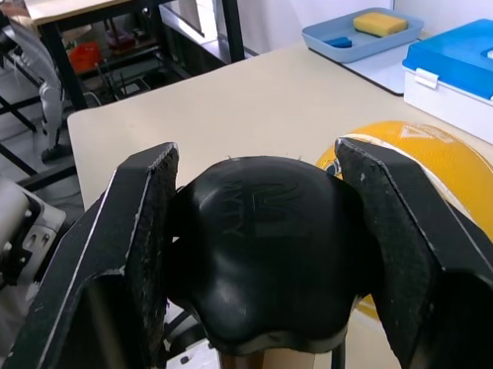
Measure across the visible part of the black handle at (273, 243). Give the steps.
Physical size ≈ 4.0 cm
Edge pixels: (271, 156), (276, 347)
Apparent size = sqrt((276 - 271)^2 + (347 - 156)^2) = 191 px
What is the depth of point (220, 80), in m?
0.828
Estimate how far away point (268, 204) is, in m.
0.077
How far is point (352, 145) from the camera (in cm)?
8.7
